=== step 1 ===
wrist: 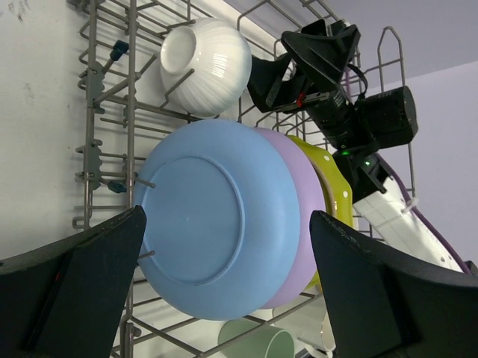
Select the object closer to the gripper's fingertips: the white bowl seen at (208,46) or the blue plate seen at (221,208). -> The blue plate.
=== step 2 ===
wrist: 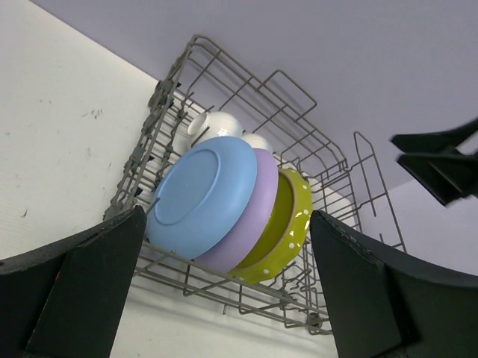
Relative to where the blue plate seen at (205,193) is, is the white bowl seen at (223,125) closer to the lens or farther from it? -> Farther.
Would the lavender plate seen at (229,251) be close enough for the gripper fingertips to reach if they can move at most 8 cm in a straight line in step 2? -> Nope.
